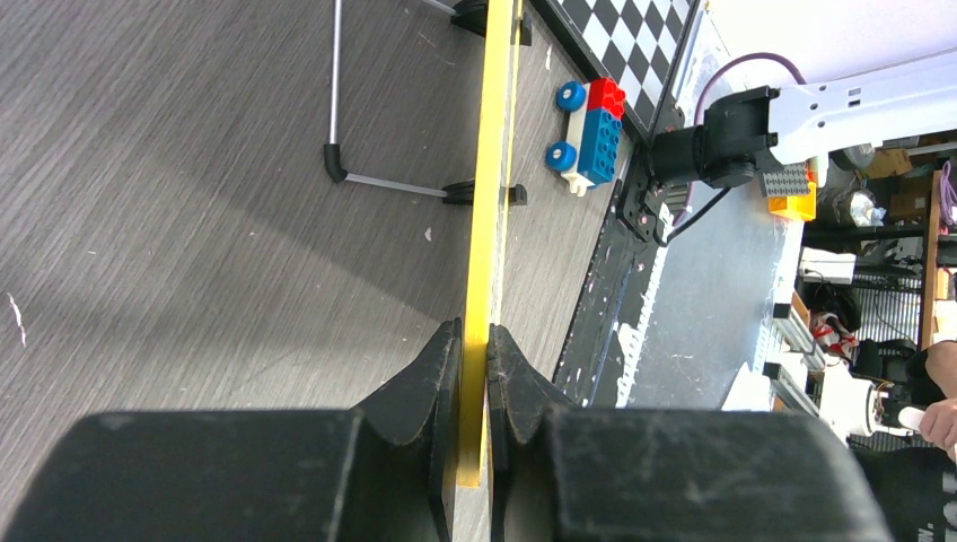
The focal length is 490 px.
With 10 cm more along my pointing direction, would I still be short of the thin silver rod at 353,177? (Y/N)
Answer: Y
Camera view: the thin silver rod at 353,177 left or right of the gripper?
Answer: left
